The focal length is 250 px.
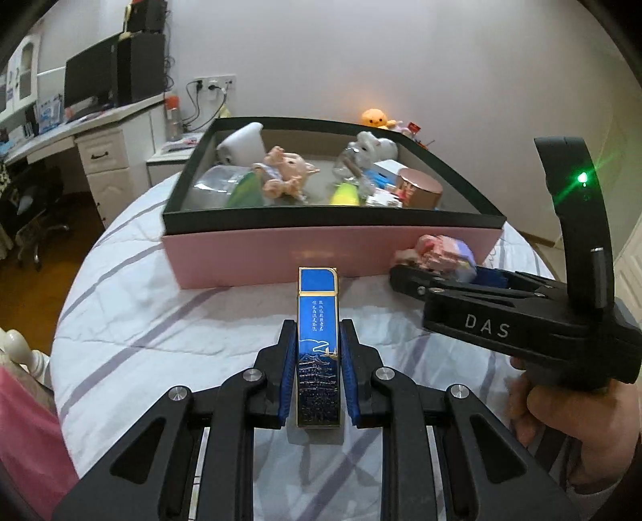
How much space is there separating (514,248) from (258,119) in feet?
1.268

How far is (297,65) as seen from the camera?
970 millimetres

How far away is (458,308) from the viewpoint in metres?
0.096

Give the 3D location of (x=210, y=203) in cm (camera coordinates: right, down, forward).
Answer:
(-6.7, -3.8, 14.4)

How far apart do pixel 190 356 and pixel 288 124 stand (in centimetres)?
30.2

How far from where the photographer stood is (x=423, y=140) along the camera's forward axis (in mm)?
1280

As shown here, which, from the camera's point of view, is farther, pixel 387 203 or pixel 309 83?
pixel 309 83

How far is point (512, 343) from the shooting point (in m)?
0.073

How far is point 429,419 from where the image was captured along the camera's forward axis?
6.1 centimetres

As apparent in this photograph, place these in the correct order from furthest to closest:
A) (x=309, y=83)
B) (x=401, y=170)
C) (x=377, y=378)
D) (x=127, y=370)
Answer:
(x=309, y=83), (x=401, y=170), (x=127, y=370), (x=377, y=378)

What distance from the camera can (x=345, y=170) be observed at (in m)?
0.272

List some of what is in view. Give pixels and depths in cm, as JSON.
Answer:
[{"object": "pink bin", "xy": [332, 250], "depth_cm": 15.6}, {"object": "blue box", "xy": [318, 344], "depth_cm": 10.4}]

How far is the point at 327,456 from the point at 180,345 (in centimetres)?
9.8

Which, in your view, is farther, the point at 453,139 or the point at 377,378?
the point at 453,139

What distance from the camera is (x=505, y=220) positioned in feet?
0.600

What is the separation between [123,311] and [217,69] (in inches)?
54.60

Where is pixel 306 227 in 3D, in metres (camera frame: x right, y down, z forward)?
(-0.005, -0.021, 0.140)

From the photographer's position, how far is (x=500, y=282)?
0.151 m
